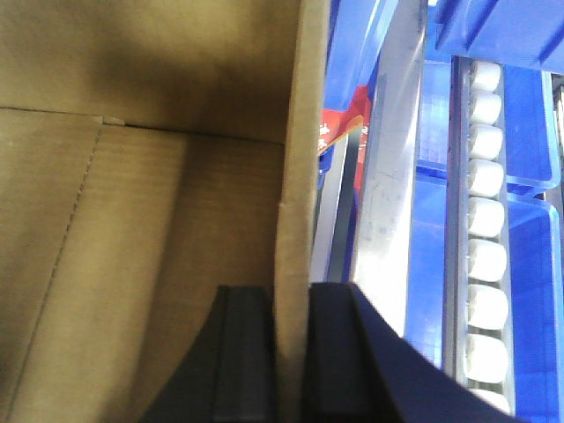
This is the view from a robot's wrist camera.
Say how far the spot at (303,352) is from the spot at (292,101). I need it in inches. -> 2.3 inches
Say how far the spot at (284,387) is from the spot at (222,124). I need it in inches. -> 8.7 inches
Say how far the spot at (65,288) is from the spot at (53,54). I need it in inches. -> 5.4 inches
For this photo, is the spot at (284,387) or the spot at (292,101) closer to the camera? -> The spot at (284,387)
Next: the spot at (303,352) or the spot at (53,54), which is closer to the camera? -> The spot at (303,352)
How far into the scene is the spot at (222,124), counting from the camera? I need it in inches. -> 11.3 inches
